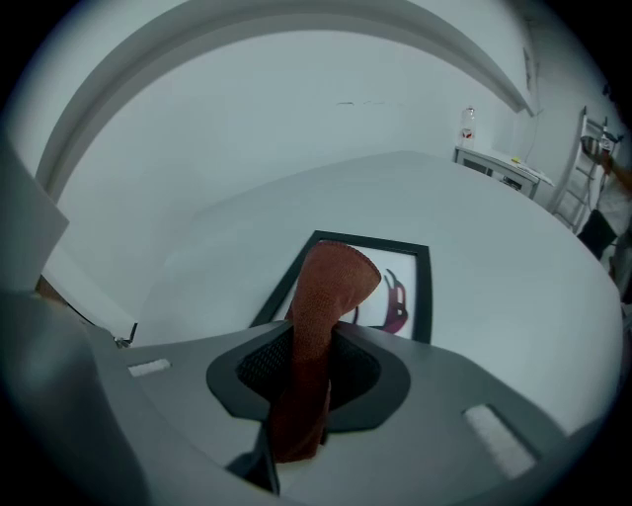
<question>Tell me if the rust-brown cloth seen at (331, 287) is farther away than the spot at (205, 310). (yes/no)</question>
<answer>No.</answer>
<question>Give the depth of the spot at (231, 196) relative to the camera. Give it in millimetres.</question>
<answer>Depth: 555 mm.</answer>
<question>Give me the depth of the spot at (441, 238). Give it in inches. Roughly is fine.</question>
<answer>Estimated at 7 in.</answer>
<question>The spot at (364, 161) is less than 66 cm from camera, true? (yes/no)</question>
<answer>Yes.</answer>
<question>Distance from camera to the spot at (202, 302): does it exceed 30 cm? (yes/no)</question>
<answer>No.</answer>
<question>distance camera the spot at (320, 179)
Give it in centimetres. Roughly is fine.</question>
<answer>It's 42 cm away.</answer>
